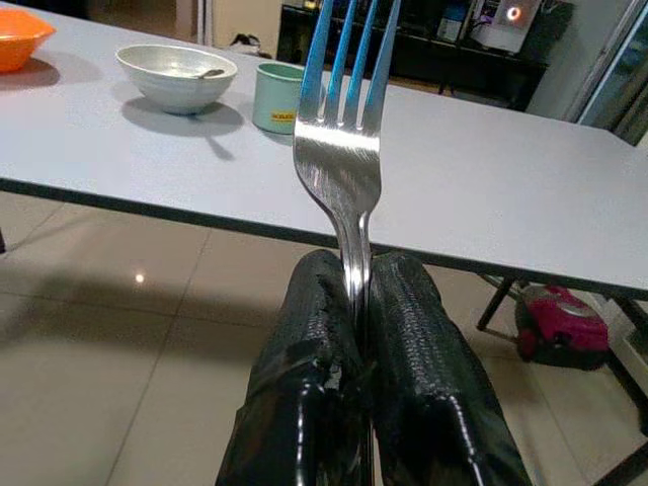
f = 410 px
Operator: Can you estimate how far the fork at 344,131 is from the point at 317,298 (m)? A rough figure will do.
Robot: Around 0.06 metres.
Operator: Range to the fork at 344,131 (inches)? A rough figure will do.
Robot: Close to 5 inches.
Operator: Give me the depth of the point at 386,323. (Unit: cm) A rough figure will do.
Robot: The depth is 7 centimetres.
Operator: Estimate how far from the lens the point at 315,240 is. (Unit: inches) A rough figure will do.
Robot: Maybe 15 inches.
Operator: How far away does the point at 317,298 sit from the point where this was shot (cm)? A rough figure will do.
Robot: Roughly 7 centimetres from the viewpoint.
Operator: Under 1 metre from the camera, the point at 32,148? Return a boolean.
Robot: True
